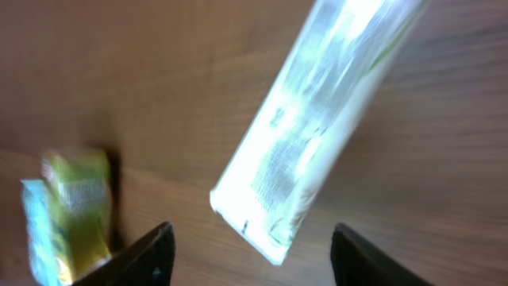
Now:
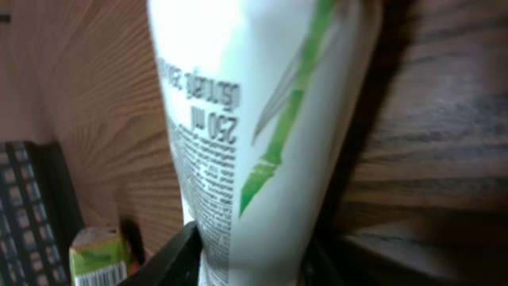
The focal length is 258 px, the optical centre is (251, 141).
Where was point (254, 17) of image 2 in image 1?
out of view
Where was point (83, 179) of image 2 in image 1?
[17, 111]
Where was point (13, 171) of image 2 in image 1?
out of view
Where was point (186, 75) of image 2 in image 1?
out of view
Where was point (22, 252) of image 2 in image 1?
out of view
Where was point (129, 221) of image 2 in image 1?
[106, 144]
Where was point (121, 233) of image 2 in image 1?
[103, 151]
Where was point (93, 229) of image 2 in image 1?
[68, 147]
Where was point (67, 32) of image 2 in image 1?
out of view
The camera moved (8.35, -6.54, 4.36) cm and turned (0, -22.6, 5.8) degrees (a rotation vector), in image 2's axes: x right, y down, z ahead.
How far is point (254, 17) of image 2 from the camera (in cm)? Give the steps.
Same point in image 1: out of view, so can't triangulate
Estimated depth ≈ 4.9 cm
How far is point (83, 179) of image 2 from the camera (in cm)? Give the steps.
Same point in image 1: (17, 111)
Lens distortion: small
Corrected for the turn = (17, 111) rotated by (0, 22.6, -5.8) degrees = (158, 132)
Parallax in x = 158 − 83 = 75 px
Pixels from centre = 158 − 251 = -93 px
Depth = (focal length × move right − pixels from centre × move ahead) / parallax = (258 × 8.35 − (-93) × 4.36) / 75 = (2154.3 − (-405.48)) / 75 = 2559.78 / 75 = 34.1 cm
